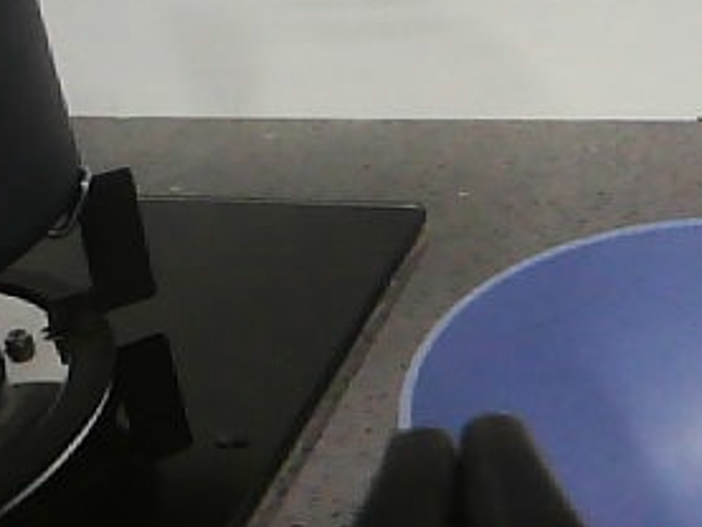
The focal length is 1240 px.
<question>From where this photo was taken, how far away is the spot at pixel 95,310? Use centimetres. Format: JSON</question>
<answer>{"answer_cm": 43.0}</answer>
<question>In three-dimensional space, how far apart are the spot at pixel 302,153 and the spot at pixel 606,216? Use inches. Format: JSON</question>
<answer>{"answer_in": 6.2}</answer>
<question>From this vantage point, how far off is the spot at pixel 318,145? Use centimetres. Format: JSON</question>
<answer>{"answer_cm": 58.0}</answer>
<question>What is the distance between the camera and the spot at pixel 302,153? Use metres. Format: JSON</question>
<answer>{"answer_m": 0.573}</answer>
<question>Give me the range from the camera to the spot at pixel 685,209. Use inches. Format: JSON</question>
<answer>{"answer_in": 18.8}</answer>
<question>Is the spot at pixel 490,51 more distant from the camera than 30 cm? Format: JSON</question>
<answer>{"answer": true}</answer>
